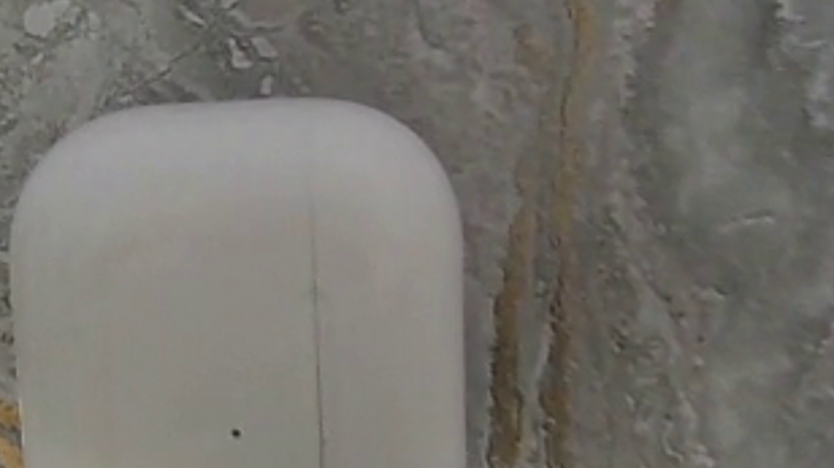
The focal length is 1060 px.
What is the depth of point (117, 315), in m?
0.097
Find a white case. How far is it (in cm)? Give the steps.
Location: (239, 328)
Endpoints: (22, 396), (460, 389)
Size in the image = sqrt((460 - 22)^2 + (396 - 389)^2) = 438 px
Real size ≈ 4.2 cm
Depth = focal length * real size / size in the image = 1060 * 4.2 / 438 = 10.2 cm
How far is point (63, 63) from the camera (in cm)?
11.4
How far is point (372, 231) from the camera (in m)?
0.097
